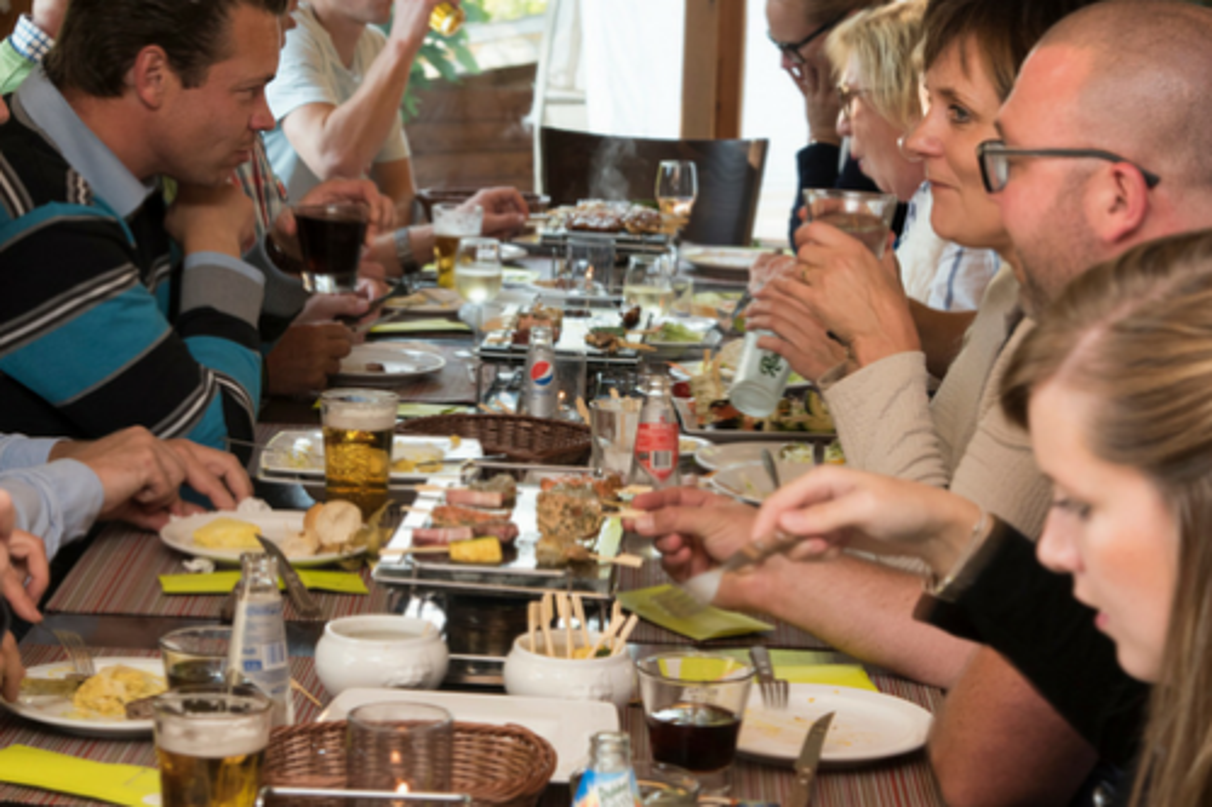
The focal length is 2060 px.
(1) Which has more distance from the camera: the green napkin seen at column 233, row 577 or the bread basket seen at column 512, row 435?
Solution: The bread basket, by depth.
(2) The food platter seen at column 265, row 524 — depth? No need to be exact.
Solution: That's 1.9 m.
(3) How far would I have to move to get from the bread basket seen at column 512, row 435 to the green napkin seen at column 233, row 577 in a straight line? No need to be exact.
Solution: Somewhere around 0.5 m.
